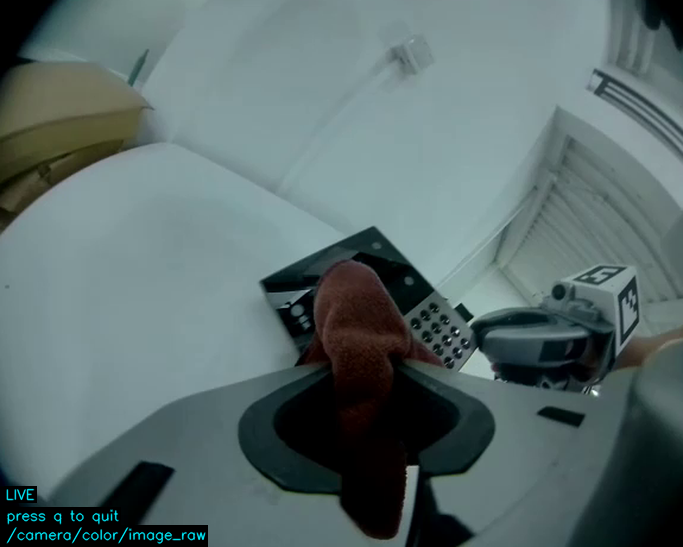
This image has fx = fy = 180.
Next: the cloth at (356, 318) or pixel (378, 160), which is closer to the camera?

the cloth at (356, 318)

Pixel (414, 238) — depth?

about 89.2 cm

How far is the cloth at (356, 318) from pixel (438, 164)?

about 73.0 cm

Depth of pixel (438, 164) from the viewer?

about 56.1 cm

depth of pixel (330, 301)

about 10.6 cm

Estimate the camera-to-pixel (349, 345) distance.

about 9.2 cm

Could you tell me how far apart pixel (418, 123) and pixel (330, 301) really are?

about 59.8 cm

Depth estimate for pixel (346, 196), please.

about 51.8 cm

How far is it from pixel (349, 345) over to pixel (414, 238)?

about 91.3 cm

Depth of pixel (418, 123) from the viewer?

about 40.8 cm

